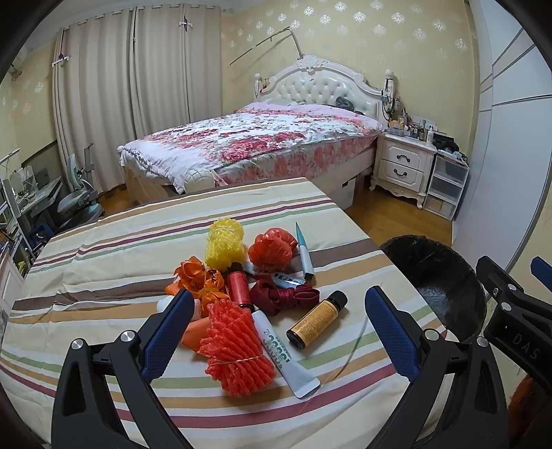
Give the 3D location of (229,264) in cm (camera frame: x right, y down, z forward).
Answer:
(-5.9, 3.8, 24.4)

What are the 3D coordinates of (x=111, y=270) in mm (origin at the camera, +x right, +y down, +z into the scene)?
(-270, 63, 259)

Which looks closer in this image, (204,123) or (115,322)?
(115,322)

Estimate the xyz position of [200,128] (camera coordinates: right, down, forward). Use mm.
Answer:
(-550, -725, 1282)

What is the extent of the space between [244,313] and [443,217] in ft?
6.58

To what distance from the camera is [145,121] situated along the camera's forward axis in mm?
2051

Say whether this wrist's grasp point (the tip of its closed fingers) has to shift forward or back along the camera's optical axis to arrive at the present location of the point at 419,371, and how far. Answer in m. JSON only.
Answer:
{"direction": "back", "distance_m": 0.080}

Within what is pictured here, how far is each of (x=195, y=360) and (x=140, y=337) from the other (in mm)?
134

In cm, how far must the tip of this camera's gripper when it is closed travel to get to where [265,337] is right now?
8.0

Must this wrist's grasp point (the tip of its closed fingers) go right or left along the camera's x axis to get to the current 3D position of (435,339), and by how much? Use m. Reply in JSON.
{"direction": "right", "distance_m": 0.062}

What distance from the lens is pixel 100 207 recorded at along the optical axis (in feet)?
5.38

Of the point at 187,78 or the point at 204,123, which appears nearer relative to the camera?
the point at 204,123

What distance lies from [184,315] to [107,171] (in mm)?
2961

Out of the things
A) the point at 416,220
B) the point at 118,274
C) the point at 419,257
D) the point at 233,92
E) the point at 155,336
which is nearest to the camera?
the point at 155,336

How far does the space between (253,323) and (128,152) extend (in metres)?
1.74

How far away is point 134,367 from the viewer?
0.153 ft

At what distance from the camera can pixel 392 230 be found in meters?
1.36

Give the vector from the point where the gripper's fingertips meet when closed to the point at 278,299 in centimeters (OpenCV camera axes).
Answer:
(0.0, 3.5, 7.9)

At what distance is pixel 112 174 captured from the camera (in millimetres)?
2034

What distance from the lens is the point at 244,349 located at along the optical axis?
13.5 centimetres

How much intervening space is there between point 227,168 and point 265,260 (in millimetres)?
513

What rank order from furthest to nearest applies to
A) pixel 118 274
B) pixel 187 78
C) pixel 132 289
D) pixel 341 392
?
pixel 187 78 > pixel 118 274 > pixel 132 289 > pixel 341 392

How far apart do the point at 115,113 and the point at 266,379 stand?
2.98 metres

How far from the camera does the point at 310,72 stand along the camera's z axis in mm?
1933

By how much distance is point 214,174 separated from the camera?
620 millimetres

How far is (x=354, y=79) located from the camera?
167.4 centimetres

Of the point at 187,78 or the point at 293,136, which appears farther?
the point at 187,78
